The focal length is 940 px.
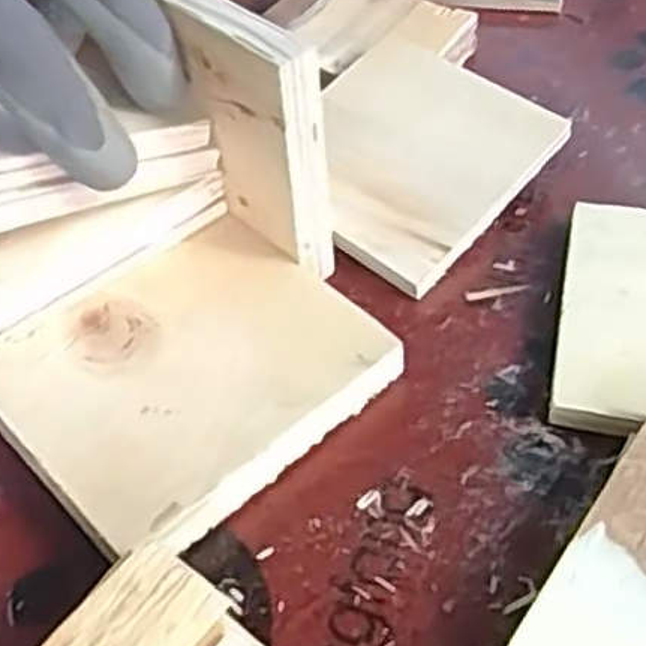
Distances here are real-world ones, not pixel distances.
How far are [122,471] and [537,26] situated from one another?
11.47 inches

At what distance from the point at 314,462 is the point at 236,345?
0.044m

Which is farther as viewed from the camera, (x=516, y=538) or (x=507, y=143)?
(x=507, y=143)

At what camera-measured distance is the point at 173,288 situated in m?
0.314

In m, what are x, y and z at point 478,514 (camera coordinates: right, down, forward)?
(0.044, 0.054, 0.270)

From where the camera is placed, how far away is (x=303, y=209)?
30.2 cm

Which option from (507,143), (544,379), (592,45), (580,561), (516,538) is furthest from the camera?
(592,45)

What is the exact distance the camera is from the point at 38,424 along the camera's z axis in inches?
10.91

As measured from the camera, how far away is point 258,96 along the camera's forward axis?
27.6 cm

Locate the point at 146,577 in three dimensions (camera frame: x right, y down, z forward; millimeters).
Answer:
(-41, 59, 228)

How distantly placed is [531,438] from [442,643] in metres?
0.068

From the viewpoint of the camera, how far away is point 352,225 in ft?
1.089

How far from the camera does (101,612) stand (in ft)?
0.730

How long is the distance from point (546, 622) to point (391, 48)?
0.799 ft

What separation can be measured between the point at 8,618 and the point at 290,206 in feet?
0.467

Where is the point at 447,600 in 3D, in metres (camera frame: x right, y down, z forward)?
(0.033, 0.072, 0.254)

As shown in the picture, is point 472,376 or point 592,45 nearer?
point 472,376

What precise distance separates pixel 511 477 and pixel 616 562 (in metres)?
0.048

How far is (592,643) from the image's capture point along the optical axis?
222 mm

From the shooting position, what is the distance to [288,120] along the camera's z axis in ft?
0.894

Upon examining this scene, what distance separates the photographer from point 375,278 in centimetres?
33.0

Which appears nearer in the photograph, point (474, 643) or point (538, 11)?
point (474, 643)

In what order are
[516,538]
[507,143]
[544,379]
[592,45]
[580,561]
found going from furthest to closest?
[592,45], [507,143], [544,379], [516,538], [580,561]
